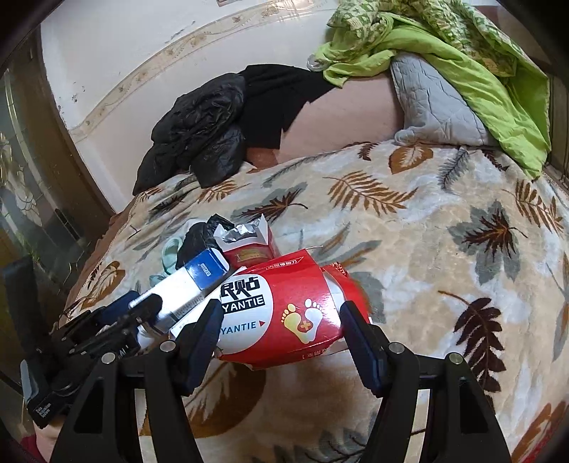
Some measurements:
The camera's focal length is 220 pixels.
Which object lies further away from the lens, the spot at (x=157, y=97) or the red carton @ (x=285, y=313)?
The spot at (x=157, y=97)
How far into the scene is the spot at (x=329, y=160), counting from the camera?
~478 millimetres
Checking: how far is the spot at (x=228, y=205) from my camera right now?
~453 millimetres
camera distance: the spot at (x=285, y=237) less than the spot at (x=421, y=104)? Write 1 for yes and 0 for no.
1
